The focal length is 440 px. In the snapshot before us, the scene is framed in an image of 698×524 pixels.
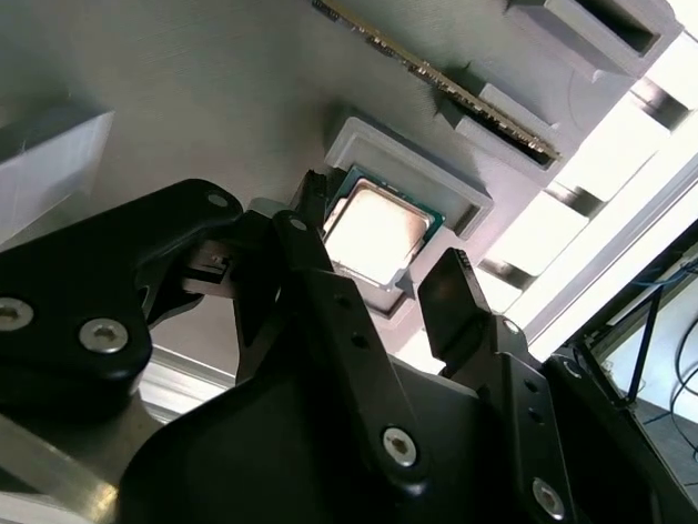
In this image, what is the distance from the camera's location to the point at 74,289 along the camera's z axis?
0.07 m

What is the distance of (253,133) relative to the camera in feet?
0.49

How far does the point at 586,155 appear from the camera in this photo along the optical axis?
0.522 feet

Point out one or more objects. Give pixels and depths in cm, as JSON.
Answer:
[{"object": "cpu", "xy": [373, 232], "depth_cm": 15.3}]

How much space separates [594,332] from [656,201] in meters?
1.17

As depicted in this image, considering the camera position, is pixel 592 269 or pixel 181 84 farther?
pixel 592 269

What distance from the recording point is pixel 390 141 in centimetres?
13.9

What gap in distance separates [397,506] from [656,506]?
0.05 meters

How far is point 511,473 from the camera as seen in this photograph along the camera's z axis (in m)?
0.07

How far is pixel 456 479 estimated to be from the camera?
70mm

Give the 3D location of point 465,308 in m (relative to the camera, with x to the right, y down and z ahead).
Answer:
(0.035, 0.014, 0.130)

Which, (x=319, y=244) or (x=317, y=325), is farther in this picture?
(x=319, y=244)

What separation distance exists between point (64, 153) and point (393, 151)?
3.95 inches

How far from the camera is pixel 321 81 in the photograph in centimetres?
14.0

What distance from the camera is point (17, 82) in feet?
0.46

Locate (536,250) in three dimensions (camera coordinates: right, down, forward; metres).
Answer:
(0.077, -0.005, 0.180)

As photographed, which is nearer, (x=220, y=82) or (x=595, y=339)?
(x=220, y=82)

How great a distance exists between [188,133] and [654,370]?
4.760 ft
